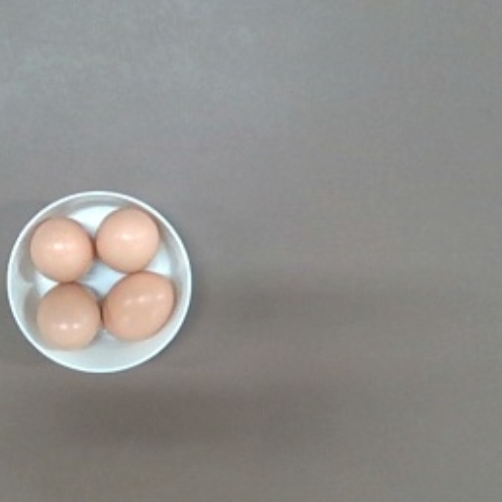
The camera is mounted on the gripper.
### Which is more likely to get stuck when fed through a small hole, the tan egg @ 139,304 or the bowl @ 109,356?
(A) the tan egg
(B) the bowl
(B) the bowl

### Which side of the bowl @ 109,356 would you tap to send it toward the middle of the picture, left or right?
(A) left
(B) right
(A) left

### Which one would leave more free room on a small plate if set down on it, the bowl @ 109,356 or the tan egg @ 139,304?
(A) the tan egg
(B) the bowl
(A) the tan egg

